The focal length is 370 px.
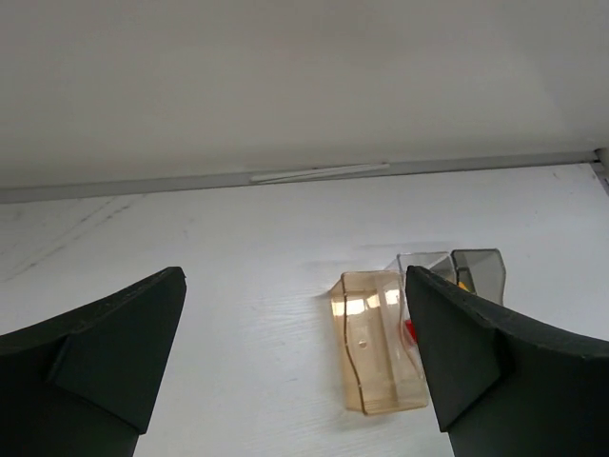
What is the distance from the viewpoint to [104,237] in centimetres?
46.5

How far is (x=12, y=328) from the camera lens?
40.3cm

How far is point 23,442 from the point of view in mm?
70

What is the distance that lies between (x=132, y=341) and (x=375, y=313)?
436 millimetres

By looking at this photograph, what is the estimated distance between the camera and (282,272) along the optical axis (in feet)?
1.650

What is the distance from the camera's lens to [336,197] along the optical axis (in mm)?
574

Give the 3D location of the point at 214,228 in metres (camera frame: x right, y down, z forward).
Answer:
(-0.126, -0.007, 0.506)

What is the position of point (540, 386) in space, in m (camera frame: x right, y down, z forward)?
(0.040, 0.026, 0.064)

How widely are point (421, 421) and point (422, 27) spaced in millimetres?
454

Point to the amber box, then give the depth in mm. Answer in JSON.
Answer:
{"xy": [376, 352], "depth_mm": 489}

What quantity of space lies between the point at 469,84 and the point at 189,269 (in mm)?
430

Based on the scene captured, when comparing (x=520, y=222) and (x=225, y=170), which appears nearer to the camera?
(x=225, y=170)

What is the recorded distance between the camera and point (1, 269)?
423mm

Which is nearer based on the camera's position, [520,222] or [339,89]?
[339,89]

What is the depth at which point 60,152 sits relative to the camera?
0.426m

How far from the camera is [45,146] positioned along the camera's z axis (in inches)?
16.14

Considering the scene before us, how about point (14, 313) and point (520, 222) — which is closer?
point (14, 313)

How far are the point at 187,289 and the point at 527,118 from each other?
1.891 feet
